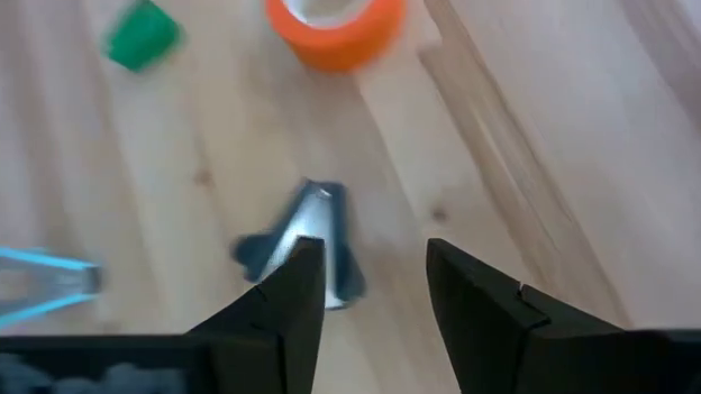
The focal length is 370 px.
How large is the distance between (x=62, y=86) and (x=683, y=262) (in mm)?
323

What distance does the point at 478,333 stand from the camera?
0.246 feet

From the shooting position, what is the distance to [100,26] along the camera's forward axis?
8.53 inches

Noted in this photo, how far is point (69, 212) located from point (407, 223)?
193mm

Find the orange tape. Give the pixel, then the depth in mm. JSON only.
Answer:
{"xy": [334, 23], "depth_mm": 155}

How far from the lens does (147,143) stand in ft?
0.654

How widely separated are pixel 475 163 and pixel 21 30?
0.950ft

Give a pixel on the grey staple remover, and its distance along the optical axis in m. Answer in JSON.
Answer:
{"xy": [315, 214], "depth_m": 0.162}

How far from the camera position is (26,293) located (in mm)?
208

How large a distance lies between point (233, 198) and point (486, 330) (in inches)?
5.64

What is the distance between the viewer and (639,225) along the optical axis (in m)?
0.139

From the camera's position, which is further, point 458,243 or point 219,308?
point 219,308

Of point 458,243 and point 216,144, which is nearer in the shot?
point 458,243

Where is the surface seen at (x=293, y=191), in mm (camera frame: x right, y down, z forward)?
(-27, -3, 175)

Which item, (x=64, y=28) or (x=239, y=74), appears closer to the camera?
(x=239, y=74)

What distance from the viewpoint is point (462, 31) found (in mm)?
164

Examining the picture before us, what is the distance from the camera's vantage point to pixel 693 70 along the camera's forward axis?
14.0 centimetres

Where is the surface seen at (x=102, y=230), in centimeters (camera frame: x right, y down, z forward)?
(-13.7, 1.9, 20.1)

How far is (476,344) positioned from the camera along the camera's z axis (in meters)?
0.076
